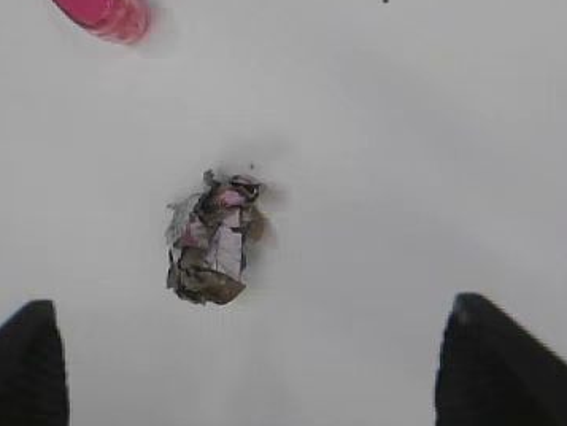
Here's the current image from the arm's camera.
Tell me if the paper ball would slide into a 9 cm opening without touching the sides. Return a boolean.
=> true
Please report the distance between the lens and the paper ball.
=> 28.7 cm
